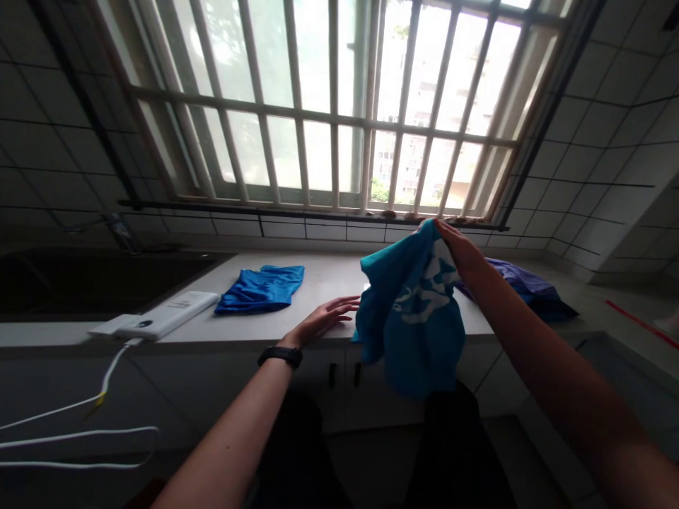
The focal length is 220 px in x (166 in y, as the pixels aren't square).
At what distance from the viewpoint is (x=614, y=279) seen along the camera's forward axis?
0.595 meters

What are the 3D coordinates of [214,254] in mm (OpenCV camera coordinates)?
(-403, 1, 887)

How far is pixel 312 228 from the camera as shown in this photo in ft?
2.936

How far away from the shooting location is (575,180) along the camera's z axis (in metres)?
0.649

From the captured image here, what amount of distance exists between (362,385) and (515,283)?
0.528 meters

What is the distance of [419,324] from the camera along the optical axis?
0.321 metres

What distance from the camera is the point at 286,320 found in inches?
23.01

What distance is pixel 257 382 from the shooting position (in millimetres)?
325

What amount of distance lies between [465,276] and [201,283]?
0.648 meters

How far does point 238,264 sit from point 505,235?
1007 mm

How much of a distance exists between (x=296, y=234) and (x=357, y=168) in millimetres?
405

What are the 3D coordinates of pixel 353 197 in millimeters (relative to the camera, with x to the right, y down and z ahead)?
(56, -272, 833)

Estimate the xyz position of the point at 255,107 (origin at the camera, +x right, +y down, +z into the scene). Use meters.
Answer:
(-0.212, -0.520, 0.698)

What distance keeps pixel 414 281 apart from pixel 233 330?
0.459 meters

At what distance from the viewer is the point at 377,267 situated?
262 millimetres

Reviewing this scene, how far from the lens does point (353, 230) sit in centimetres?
87.7

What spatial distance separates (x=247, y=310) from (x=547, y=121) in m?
1.104

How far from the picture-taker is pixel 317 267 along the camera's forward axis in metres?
0.770
